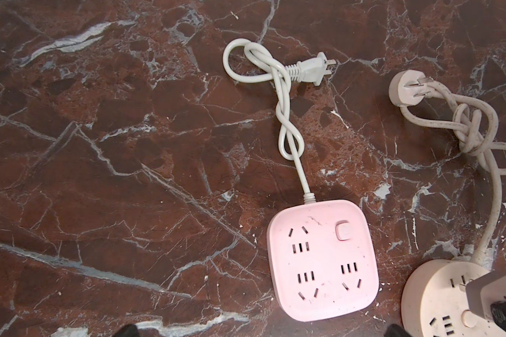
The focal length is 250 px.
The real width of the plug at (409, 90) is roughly 45 millimeters.
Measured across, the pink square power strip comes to 100 millimeters.
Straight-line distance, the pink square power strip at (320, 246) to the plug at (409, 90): 191 millimeters.
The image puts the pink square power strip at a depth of 232 millimeters.
